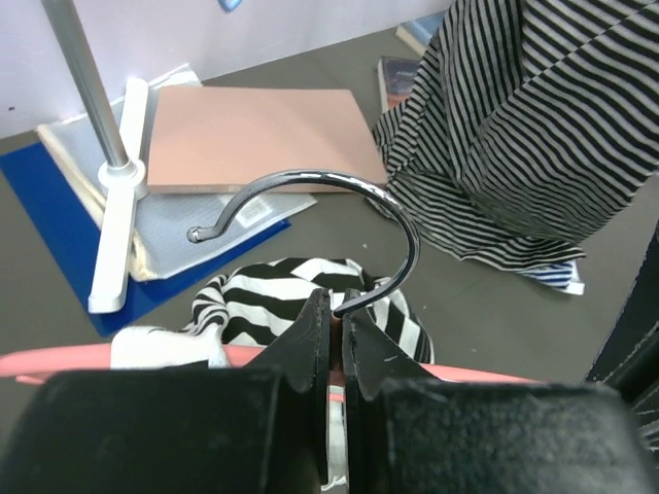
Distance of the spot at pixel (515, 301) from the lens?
Roughly 49.8 cm.
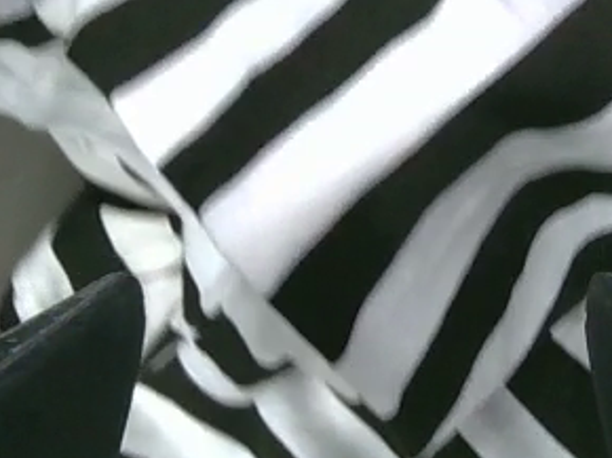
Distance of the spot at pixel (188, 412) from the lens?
Roughly 23.5 cm.
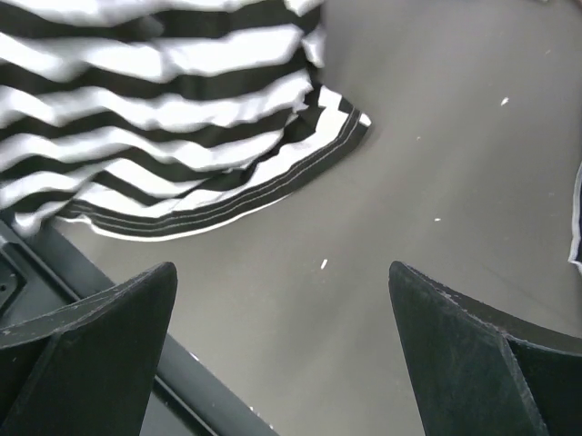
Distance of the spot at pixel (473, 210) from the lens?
Roughly 25.8 cm.
